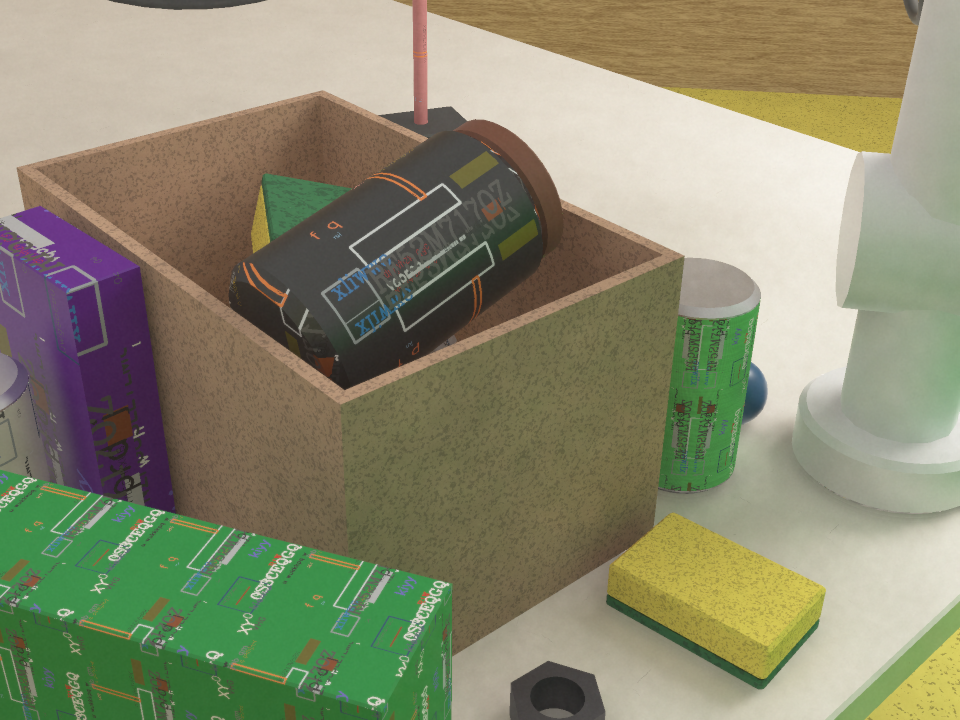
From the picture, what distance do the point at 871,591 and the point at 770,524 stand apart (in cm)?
6.8

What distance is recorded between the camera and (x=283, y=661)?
1.208 ft

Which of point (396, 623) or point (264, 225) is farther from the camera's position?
point (264, 225)

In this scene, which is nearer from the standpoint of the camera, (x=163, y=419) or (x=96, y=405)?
(x=96, y=405)

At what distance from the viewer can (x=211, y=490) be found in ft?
1.968

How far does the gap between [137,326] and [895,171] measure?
38.7cm

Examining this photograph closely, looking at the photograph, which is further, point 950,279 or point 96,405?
point 950,279

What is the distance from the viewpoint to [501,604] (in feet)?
1.962

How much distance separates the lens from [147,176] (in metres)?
0.706

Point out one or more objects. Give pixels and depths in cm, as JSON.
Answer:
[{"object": "jar", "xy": [404, 255], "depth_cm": 52.6}, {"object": "box", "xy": [84, 358], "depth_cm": 56.2}]

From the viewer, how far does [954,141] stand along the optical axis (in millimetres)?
591

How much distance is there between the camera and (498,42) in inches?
56.15

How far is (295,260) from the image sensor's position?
1.691 feet

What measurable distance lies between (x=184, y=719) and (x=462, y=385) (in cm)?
18.3

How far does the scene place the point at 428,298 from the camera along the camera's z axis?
0.532 meters

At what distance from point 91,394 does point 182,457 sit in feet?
0.205

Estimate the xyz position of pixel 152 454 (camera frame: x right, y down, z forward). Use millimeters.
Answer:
(-165, 48, 614)

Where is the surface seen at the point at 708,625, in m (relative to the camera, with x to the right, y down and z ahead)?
(0.108, 0.126, 0.577)
